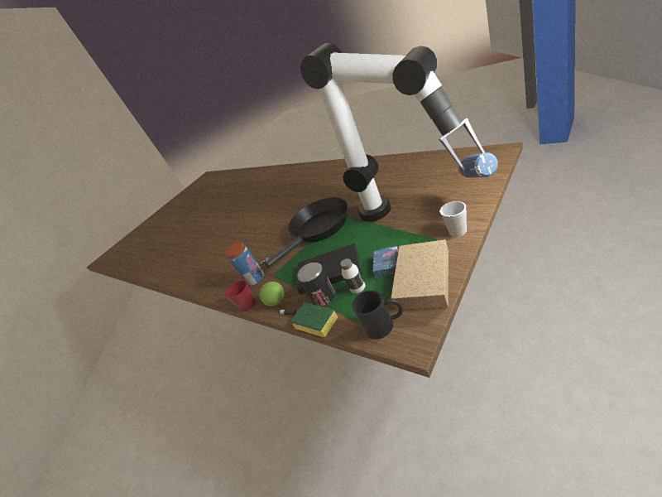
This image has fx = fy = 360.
The estimated depth of the bottle near (352, 276) from the camera is 38in.
Taking depth into account, the spot at (304, 62) and the cup near (242, 298) are 27in apart.
Of the spot at (547, 388) and the cup near (242, 298), the one sitting further away is the spot at (547, 388).
Relative to the camera, the sponge near (314, 319) sits at a depth of 38in.
